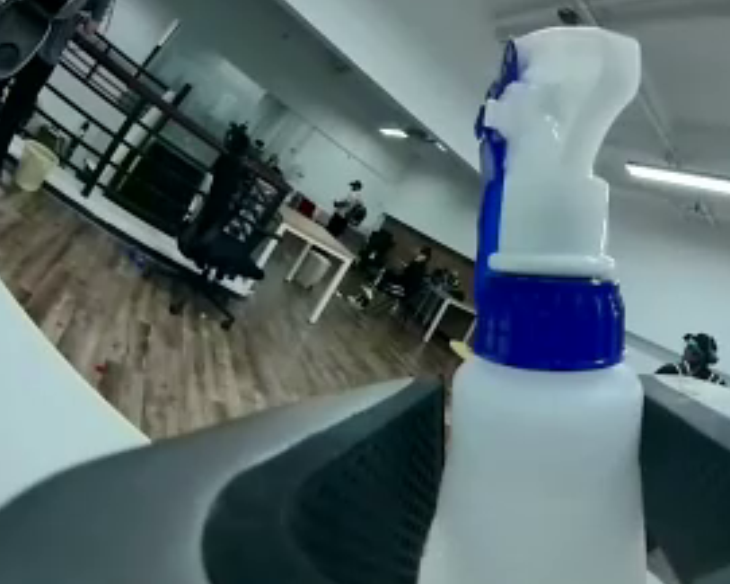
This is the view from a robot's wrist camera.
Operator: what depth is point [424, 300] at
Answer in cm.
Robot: 574.8 cm or so.
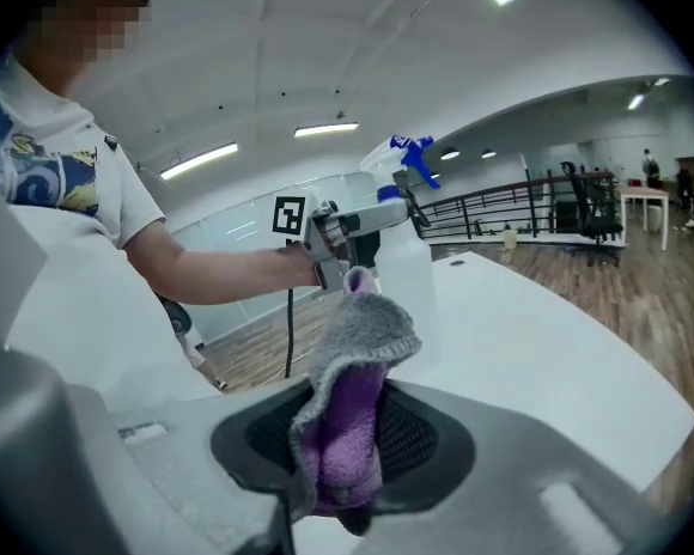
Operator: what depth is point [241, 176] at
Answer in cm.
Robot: 295.2 cm or so.
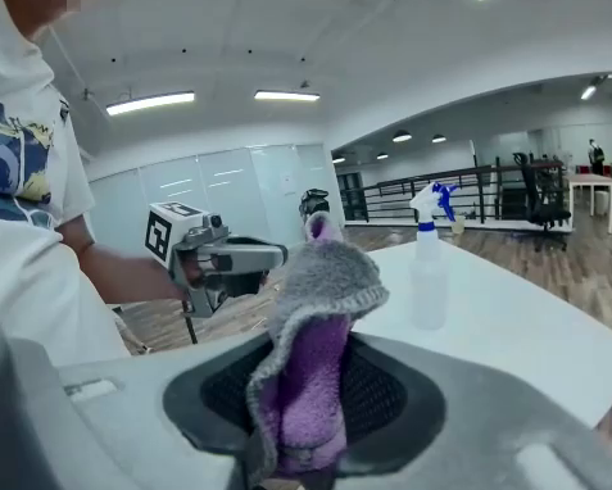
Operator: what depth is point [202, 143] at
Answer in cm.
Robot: 294.4 cm or so.
